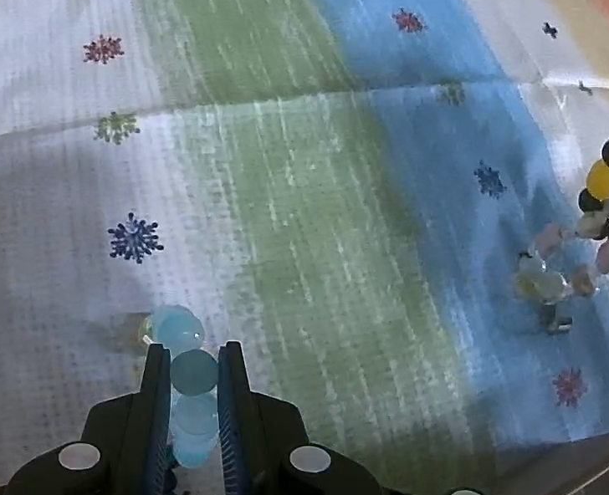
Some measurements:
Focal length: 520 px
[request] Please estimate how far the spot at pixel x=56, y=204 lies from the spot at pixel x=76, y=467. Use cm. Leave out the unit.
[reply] 16.5
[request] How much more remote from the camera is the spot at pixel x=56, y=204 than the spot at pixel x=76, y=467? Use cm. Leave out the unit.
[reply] 13.7
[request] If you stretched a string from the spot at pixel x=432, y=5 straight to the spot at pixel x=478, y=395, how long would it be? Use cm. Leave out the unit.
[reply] 25.5
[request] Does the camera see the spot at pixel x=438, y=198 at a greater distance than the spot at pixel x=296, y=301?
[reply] Yes
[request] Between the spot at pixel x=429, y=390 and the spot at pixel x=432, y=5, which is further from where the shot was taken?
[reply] spot at pixel x=432, y=5
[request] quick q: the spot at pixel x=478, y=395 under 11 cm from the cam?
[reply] No
